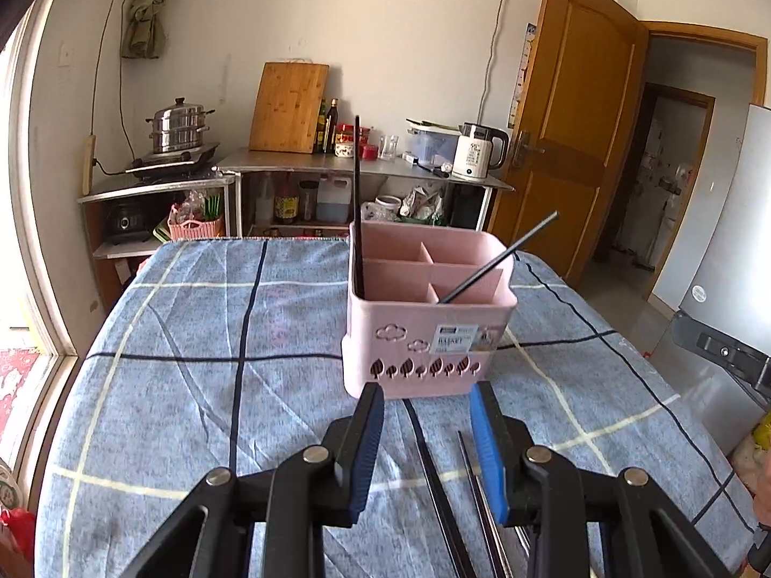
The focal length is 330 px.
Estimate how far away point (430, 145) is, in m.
1.353
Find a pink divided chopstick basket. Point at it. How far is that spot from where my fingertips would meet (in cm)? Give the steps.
Where the fingertips would meet: at (424, 392), depth ≈ 13.1 cm
Pink divided chopstick basket: at (419, 347), depth ≈ 28.6 cm
Ahead = object depth − fingertip depth = 28.6 − 13.1 = 15.5 cm
Right of the fingertips ≈ -0.5 cm
Down from the fingertips ≈ 0.1 cm
Total distance = √(ahead² + right² + down²) = √(15.5² + (-0.5)² + 0.1²) = 15.5 cm
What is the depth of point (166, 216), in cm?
100.4
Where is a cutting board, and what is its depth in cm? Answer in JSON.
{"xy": [290, 88], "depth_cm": 114.8}
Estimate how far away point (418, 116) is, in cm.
144.8
